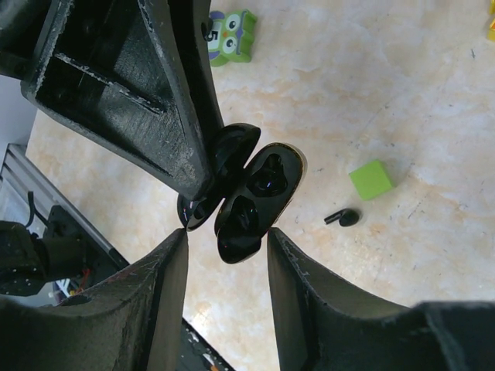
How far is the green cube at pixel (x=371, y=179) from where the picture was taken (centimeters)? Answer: About 26.2 centimeters from the camera.
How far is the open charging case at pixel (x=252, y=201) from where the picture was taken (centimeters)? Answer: About 14.5 centimeters from the camera.
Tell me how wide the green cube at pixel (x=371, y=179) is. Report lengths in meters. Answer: Around 0.026 meters, I'd say.
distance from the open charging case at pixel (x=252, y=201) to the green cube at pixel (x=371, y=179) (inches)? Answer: Close to 6.1 inches.
